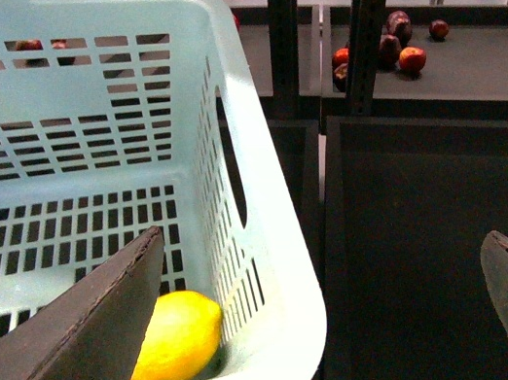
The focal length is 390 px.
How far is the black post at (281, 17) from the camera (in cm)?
69.9
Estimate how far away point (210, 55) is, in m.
0.28
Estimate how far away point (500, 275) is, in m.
0.09
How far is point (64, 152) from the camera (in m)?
0.36
